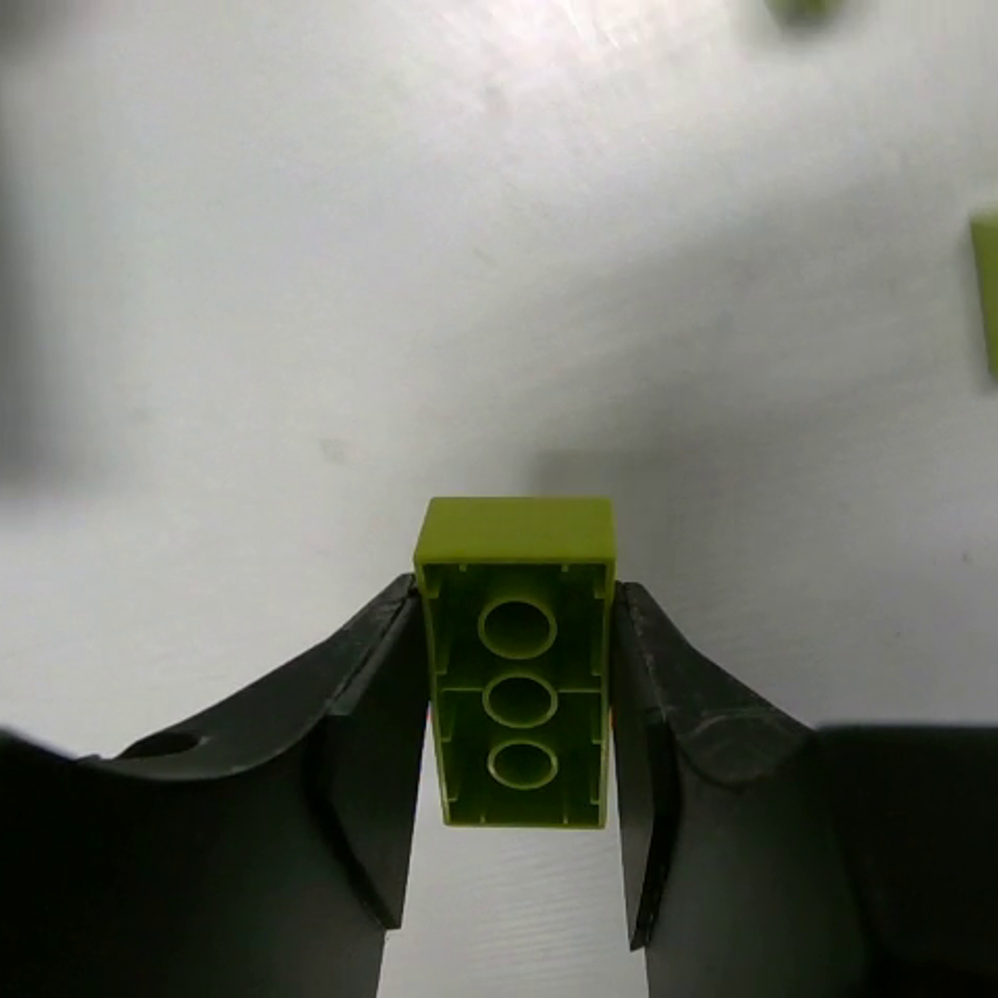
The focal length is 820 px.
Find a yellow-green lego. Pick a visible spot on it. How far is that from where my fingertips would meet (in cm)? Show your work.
Where the fingertips would meet: at (522, 598), depth: about 14.9 cm
Yellow-green lego: at (514, 572), depth: about 13.8 cm
Ahead = object depth - fingertip depth = 13.8 - 14.9 = -1.1 cm
Right of the fingertips: about -0.1 cm
Down from the fingertips: about -0.6 cm
Distance = sqrt(ahead^2 + right^2 + down^2) = sqrt((-1.1)^2 + (-0.1)^2 + (-0.6)^2) = 1.3 cm
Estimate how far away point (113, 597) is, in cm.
22.8
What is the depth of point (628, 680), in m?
0.106
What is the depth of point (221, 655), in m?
0.230
